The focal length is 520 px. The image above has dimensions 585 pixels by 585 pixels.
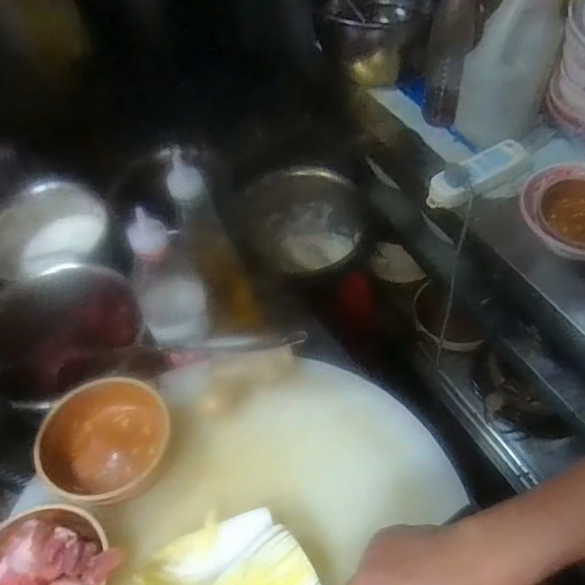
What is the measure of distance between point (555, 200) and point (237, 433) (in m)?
0.543

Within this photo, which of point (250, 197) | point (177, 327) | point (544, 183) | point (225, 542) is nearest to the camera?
point (225, 542)

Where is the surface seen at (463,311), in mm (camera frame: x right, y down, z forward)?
(376, 44, 1107)

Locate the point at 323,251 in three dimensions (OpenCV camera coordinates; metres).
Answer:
(0.073, -0.085, 1.177)

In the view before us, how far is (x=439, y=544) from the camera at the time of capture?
31.4 cm

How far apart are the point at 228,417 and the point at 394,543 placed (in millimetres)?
238

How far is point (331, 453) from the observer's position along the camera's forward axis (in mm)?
490

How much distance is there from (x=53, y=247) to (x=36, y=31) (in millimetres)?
1180

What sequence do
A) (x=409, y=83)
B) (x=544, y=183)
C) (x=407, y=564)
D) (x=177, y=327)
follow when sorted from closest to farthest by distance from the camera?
(x=407, y=564), (x=177, y=327), (x=544, y=183), (x=409, y=83)

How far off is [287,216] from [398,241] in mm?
271

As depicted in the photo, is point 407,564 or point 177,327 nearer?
point 407,564

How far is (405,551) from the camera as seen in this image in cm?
32.2

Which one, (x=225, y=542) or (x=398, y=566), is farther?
(x=225, y=542)

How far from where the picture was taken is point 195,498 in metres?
0.487

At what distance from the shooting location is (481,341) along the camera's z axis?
1.094m

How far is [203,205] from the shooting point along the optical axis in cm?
56.5

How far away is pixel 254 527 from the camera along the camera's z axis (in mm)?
447

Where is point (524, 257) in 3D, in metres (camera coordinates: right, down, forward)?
(0.327, -0.049, 0.710)

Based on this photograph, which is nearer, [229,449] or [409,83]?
[229,449]

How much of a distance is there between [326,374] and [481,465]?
0.788 m

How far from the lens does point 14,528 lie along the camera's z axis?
0.459 meters

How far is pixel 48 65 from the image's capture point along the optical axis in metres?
1.688

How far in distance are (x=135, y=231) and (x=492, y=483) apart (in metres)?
0.993
